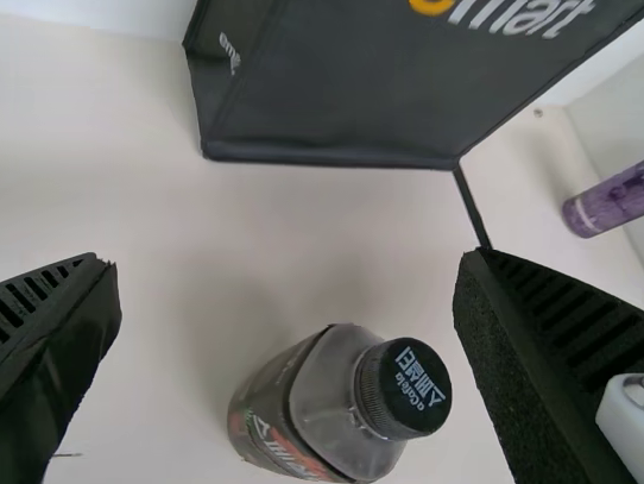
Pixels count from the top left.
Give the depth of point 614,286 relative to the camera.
Maybe 58.2 cm.

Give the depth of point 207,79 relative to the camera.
Maybe 37.5 cm.

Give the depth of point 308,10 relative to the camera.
Maybe 27.1 cm.

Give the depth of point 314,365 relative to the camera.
Maybe 22.4 cm.

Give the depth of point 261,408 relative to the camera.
Maybe 25.2 cm.

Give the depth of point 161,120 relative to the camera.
Maybe 37.0 cm.

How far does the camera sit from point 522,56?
Roughly 36.7 cm from the viewpoint.

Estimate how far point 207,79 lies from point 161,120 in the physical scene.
approx 5.1 cm

